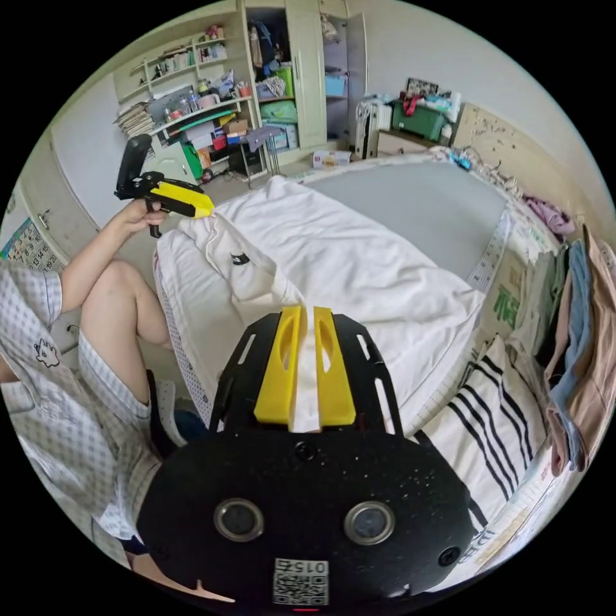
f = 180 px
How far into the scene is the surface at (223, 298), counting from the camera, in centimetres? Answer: Roughly 27.2 cm from the viewpoint.
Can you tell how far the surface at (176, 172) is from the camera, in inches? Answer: 52.6 in or so.
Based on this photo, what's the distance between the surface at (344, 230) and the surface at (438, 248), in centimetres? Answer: That's roughly 20.5 cm.
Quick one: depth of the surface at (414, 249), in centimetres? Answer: Around 29.9 cm.
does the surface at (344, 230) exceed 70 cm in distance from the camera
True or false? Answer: False
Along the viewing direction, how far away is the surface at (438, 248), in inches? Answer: I'd say 11.8 in.
